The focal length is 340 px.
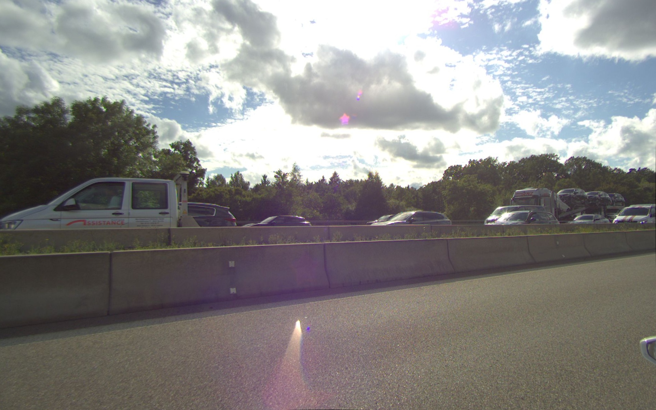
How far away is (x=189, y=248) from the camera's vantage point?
534 cm

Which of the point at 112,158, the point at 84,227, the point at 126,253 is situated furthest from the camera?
the point at 112,158

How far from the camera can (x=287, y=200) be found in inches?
1398

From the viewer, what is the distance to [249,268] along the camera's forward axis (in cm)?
579

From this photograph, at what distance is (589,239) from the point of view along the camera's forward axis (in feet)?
40.4

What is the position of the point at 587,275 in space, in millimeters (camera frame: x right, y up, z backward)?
(5767, -1475, -7551)

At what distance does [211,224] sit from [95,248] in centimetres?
196

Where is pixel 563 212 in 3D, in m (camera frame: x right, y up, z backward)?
(21.57, -0.44, -31.19)

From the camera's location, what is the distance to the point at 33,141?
25.5 m

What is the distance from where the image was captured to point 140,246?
5.31 metres

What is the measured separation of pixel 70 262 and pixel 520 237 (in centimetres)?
1070

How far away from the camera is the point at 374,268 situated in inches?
276

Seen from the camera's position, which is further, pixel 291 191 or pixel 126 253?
pixel 291 191

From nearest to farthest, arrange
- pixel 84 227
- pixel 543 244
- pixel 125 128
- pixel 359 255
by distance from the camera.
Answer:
pixel 84 227 < pixel 359 255 < pixel 543 244 < pixel 125 128

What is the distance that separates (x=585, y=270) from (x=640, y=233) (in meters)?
9.33

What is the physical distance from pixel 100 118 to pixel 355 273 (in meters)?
32.8

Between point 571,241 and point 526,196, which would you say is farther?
point 526,196

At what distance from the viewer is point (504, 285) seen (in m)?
6.72

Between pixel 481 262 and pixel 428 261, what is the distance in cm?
181

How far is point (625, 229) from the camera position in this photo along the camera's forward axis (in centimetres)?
1400

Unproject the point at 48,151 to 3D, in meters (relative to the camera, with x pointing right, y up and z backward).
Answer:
(-21.98, 4.16, -26.16)

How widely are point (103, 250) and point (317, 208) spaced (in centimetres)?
3814

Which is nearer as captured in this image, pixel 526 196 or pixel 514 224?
pixel 514 224
